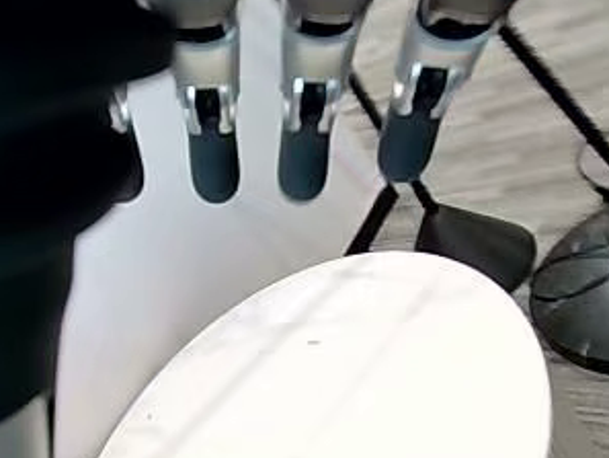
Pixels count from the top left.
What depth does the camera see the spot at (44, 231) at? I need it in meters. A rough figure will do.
~0.05 metres
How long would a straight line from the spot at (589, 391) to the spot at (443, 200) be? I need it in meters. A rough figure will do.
~0.55 metres
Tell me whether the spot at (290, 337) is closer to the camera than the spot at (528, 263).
yes
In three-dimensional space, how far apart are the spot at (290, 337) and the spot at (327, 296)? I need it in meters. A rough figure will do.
~0.07 metres
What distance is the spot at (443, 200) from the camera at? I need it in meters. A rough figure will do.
~1.35 metres
